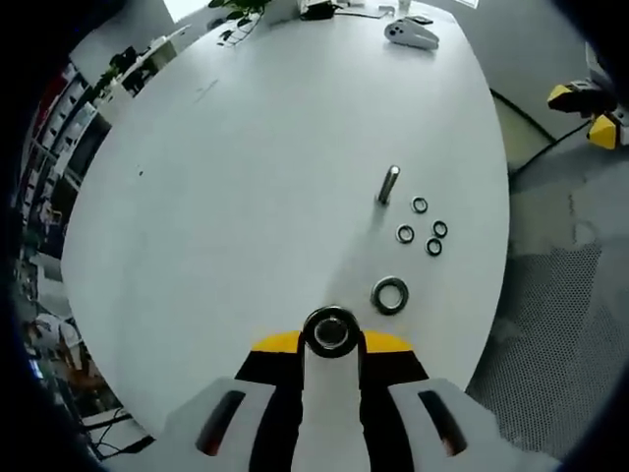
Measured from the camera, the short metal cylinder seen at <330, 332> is 12.0 centimeters away.
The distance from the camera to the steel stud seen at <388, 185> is 17.3 centimeters.
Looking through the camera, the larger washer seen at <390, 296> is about 18.9 centimeters away.
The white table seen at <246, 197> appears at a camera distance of 22.4 centimeters.
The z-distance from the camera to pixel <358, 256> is 20.1 centimeters.
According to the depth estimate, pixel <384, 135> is 23.3 centimeters from the camera.
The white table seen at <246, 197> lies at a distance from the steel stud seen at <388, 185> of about 15.6 centimeters.
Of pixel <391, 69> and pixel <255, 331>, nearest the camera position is pixel <255, 331>.
